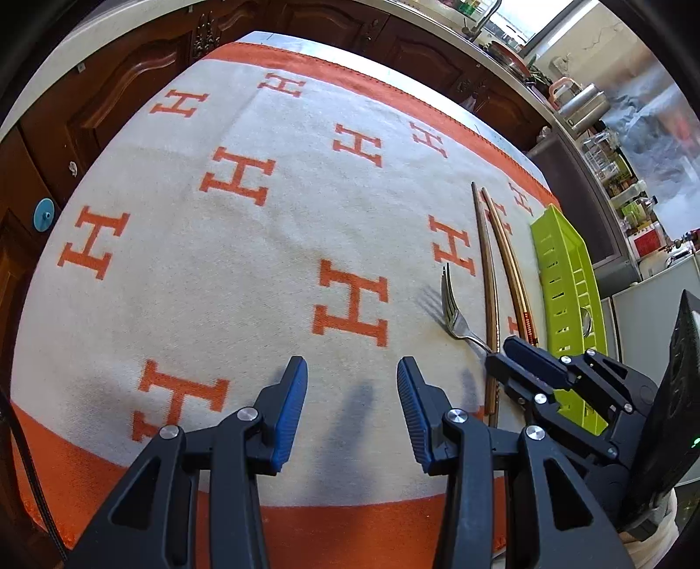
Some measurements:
Estimate the real-world distance between the tray near x=565, y=272 and the fork near x=453, y=311. Use inches. Use a full sentence.
The direct distance between the tray near x=565, y=272 and the fork near x=453, y=311 works out to 7.0 inches.
Please determine whether the fork near x=453, y=311 is closer to the camera than the tray near x=565, y=272.
Yep.
Please verify whether the lens is less than 5 inches from point x=449, y=176.
Nope.
What distance separates the cloth near x=219, y=263 from the camera (inches)? Use a full sentence.
Relative to the camera, the cloth near x=219, y=263 sits at a depth of 5.3 inches.
If you stretched a string from point x=389, y=461 straight to the cloth near x=219, y=263, how long would it be (inches)? Use a full sentence.
In the real scene, point x=389, y=461 and the cloth near x=219, y=263 are separated by 5.9 inches, point to point.
Tell me how far into the scene the chopsticks near x=490, y=280 sits, measured from the camera. Use inches. Use a full sentence.
From the lens, the chopsticks near x=490, y=280 is about 8.3 inches away.
camera to point x=310, y=502 longer than camera to point x=576, y=264?
Nope.
How far is point x=119, y=345 from where the picture was taken (inches)? Use a full sentence.
The range from the camera to point x=119, y=345 is 3.9 inches.
